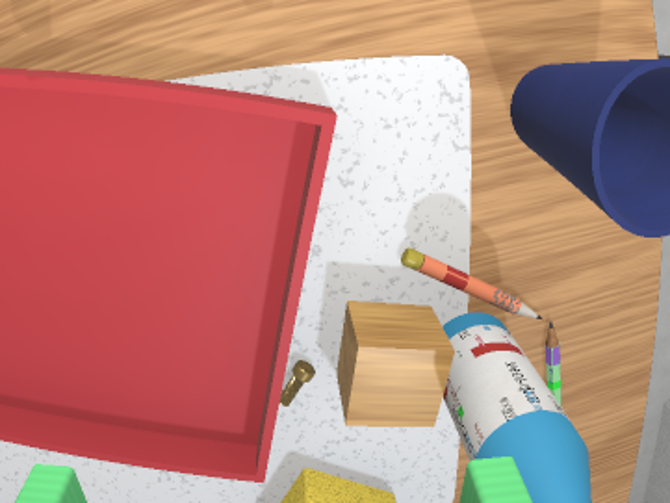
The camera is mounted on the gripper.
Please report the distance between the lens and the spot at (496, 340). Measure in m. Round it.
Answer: 0.28 m
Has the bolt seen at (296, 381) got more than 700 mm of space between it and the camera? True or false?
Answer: false
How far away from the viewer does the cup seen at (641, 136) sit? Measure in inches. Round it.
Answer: 9 in
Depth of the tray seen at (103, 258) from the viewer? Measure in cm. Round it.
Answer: 27 cm
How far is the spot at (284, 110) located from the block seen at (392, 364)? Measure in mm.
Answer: 127 mm
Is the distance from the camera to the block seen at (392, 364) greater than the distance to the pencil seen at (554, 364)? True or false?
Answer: false
